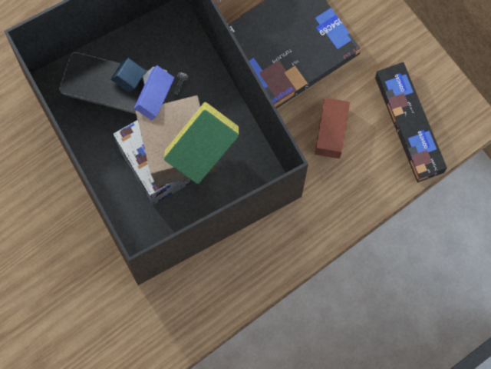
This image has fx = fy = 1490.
est. distance the cube at 128,74 to the block at 332,127 ... 34 cm
the box at 410,122 camera depth ... 240 cm
sensor-to-spot at 95,184 distance ... 241 cm
distance camera to the cube at 128,74 ... 233 cm
Euclidean the spot at 153,293–the box at 410,122 ... 50 cm
camera depth of the spot at 44,70 ... 245 cm
distance camera to the spot at 50,257 ... 239 cm
